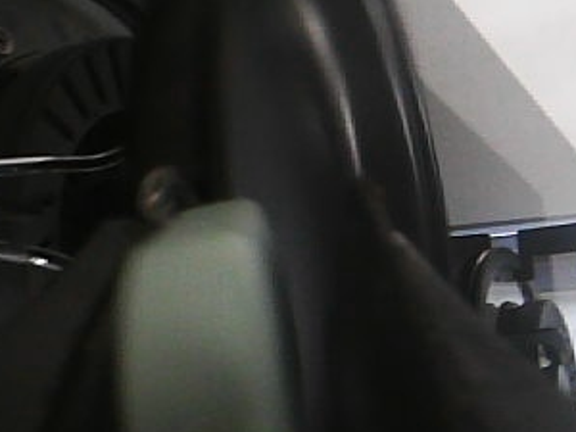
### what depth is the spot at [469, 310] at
4.0 in

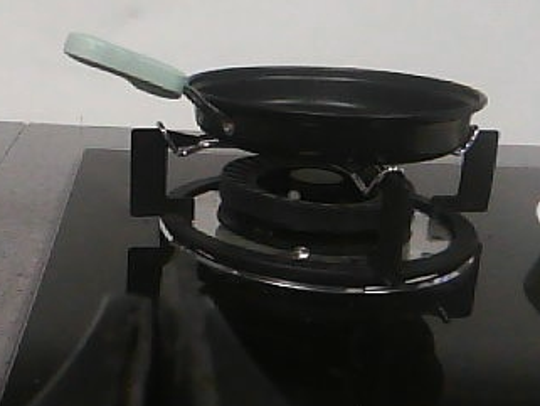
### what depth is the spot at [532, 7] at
29.5 in

